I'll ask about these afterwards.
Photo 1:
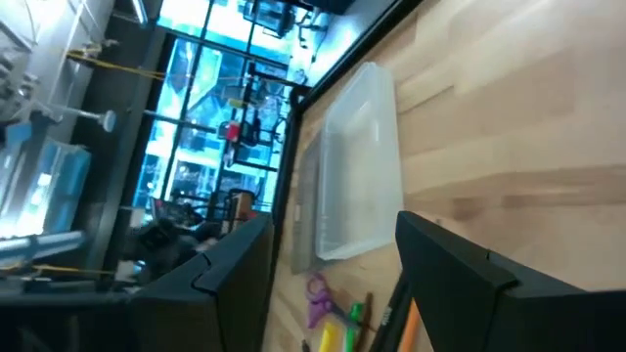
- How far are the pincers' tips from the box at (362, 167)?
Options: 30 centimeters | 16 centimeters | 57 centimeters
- 30 centimeters
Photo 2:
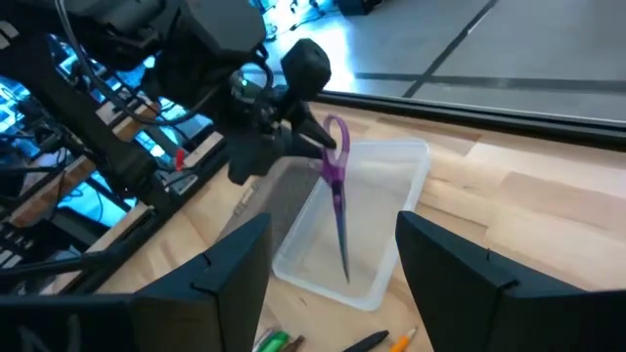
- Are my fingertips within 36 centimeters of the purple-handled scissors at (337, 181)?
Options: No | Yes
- Yes
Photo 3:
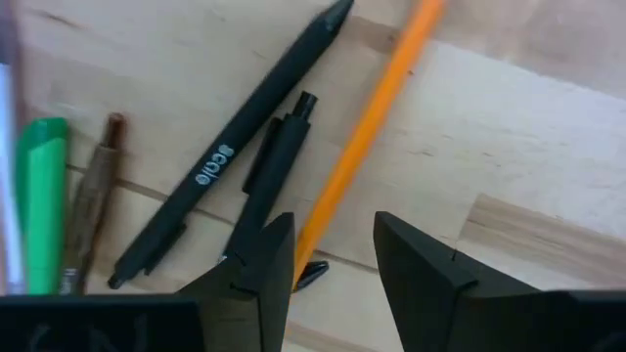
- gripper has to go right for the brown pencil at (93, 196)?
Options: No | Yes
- No
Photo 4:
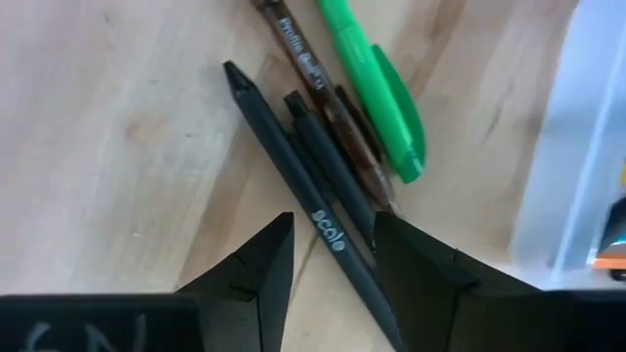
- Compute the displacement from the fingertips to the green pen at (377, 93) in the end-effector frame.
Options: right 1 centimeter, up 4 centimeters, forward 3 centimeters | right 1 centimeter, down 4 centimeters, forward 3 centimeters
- right 1 centimeter, up 4 centimeters, forward 3 centimeters
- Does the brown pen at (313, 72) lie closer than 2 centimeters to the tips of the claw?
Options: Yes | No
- No
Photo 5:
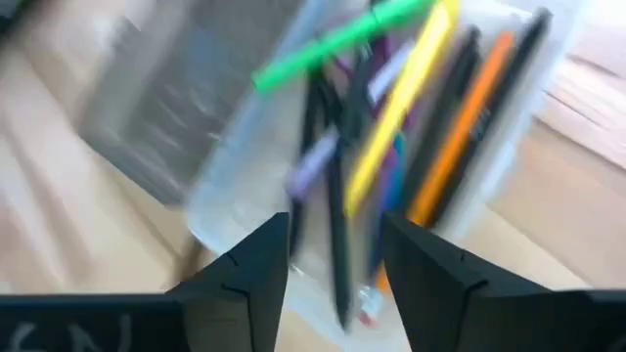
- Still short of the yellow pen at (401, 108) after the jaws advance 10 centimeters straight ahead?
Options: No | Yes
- No
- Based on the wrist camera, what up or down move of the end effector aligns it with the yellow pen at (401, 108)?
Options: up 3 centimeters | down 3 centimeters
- up 3 centimeters
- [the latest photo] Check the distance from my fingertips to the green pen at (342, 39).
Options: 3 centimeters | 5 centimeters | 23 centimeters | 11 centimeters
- 11 centimeters
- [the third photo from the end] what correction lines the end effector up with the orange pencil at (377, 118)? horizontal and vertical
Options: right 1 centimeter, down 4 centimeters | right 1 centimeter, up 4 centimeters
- right 1 centimeter, up 4 centimeters
